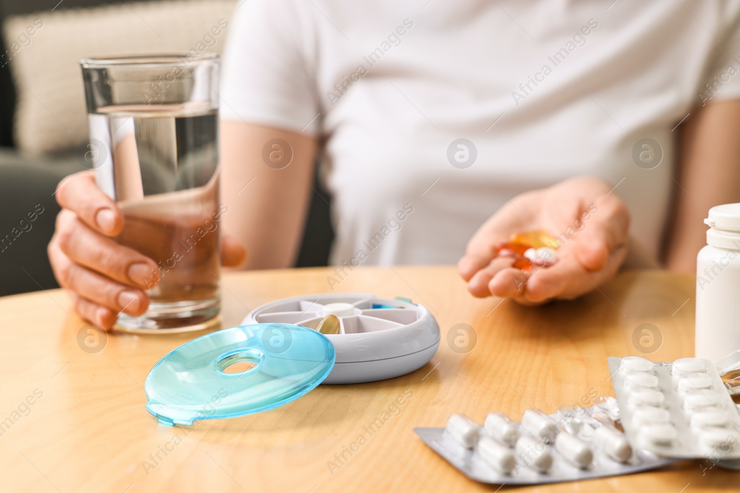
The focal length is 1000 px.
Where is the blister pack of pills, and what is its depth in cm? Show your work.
Pixel: (540, 447)
Edge pixels: (416, 433), (671, 459)
Size in pixels = √((671 - 416)² + (459 - 433)²) = 256 px
Real size ≈ 9.9 cm
Depth = focal length × real size / size in pixels = 1000 × 9.9 / 256 = 38.7 cm
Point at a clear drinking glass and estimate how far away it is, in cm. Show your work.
Pixel: (162, 175)
Edge pixels: (144, 55), (187, 328)
Size in pixels = √((187 - 144)² + (328 - 55)²) = 276 px
Real size ≈ 14.6 cm
Depth = focal length × real size / size in pixels = 1000 × 14.6 / 276 = 52.9 cm
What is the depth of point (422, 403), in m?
0.441
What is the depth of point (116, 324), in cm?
55.8
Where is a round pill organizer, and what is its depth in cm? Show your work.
Pixel: (362, 332)
Edge pixels: (252, 310), (436, 349)
Size in pixels = √((436 - 252)² + (349 - 310)²) = 188 px
Real size ≈ 9.0 cm
Depth = focal length × real size / size in pixels = 1000 × 9.0 / 188 = 47.9 cm
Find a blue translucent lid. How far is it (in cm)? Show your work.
Pixel: (243, 390)
Edge pixels: (147, 395), (332, 349)
Size in pixels = √((332 - 147)² + (395 - 349)²) = 191 px
Real size ≈ 8.2 cm
Depth = focal length × real size / size in pixels = 1000 × 8.2 / 191 = 42.9 cm
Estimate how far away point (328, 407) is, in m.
0.438
